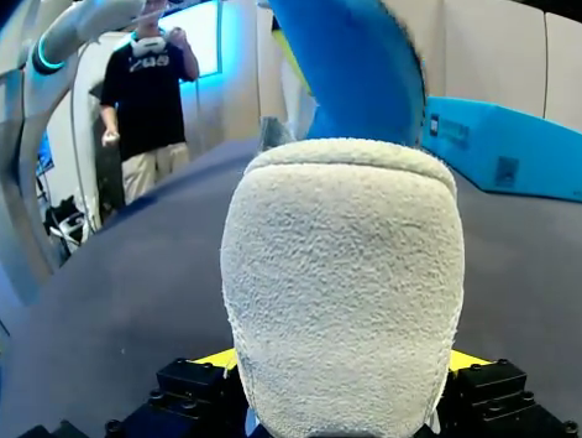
Operator: What's the front-to-back distance from the surface at (384, 240) to the surface at (158, 301), relative to the camera? Report lengths in millimetres. A rough figure will do.
Robot: 149
Operator: The surface at (219, 391) is how far from the surface at (557, 279)? Report lengths in millimetres. A rough figure will do.
Robot: 274
Operator: What's the distance from my viewpoint to the surface at (194, 276)? Report lengths in millimetres. A rough figure will do.
Robot: 219
Operator: What's the z-distance of the surface at (219, 391) from the camera? Report lengths in millimetres. A rough figure will do.
Robot: 64
Operator: How far is the surface at (194, 276) from the surface at (544, 154)? Report lengths in millimetres. A rough figure will do.
Robot: 518
Operator: which is nearer, the surface at (242, 61) or the surface at (557, 279)
Robot: surface at (557, 279)
Operator: please estimate depth for the surface at (544, 154)
Report lengths in millimetres. A rough figure will do.
Robot: 263
Operator: how far between the surface at (384, 240) and the surface at (158, 301)
Report lengths in millimetres. A rough figure will do.
Robot: 209
